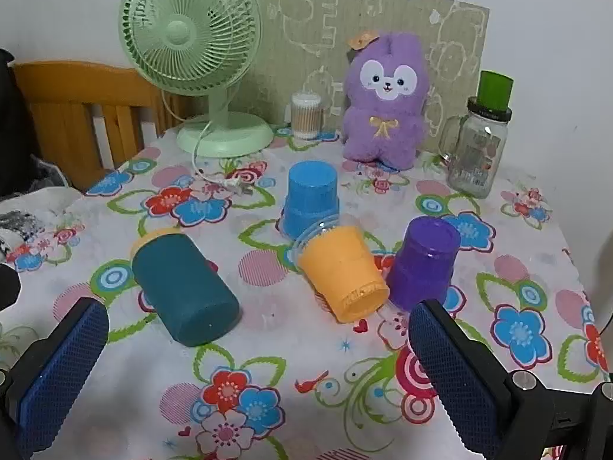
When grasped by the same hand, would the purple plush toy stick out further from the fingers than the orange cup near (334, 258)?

yes

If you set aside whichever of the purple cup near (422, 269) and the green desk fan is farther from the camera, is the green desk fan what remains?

no

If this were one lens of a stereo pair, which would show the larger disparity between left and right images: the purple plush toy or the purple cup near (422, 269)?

the purple cup

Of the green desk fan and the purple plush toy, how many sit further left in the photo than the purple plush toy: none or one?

one

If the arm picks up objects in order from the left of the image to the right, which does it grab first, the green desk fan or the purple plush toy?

the green desk fan

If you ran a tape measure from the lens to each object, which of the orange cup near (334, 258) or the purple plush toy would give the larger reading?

the purple plush toy

